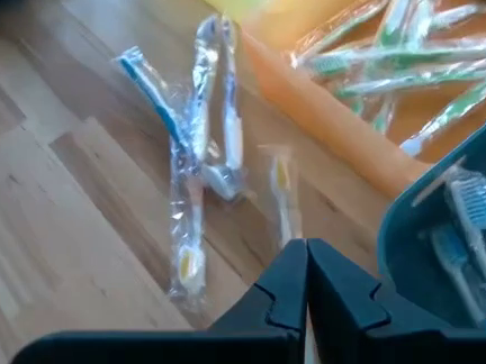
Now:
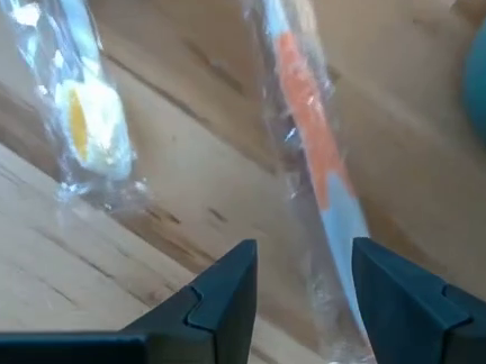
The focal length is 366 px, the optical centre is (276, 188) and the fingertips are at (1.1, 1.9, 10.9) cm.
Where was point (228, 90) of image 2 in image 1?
[255, 261]
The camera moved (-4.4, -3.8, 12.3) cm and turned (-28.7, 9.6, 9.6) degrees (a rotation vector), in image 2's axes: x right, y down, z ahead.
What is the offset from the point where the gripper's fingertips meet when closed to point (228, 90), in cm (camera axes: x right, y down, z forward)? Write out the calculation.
In image 1: (255, 261)
Lens distortion: small
With the camera's turn undone = (255, 261) rotated by (28.7, -9.6, -9.6) degrees = (187, 81)
Disparity in x = 187 − 228 = -41 px
Pixels from centre = 187 − 276 = -89 px
Depth = (focal length × move right − pixels from centre × move ahead) / disparity = (366 × (-4.4) − (-89) × 12.3) / (-41) = (-1610.4 − (-1094.7)) / (-41) = -515.7 / (-41) = 12.6 cm
Right of the camera = (x − centre x) × depth / focal length = (228 − 276) × 12.6 / 366 = -1.7 cm
Down from the camera = (y − centre y) × depth / focal length = (90 − 188) × 12.6 / 366 = -3.4 cm
Offset = (right, down, depth) − fingertips = (-1.7, -3.4, 12.6) − (1.1, 1.9, 10.9) = (-2.8, -5.3, 1.7) cm
Between the fingers? no
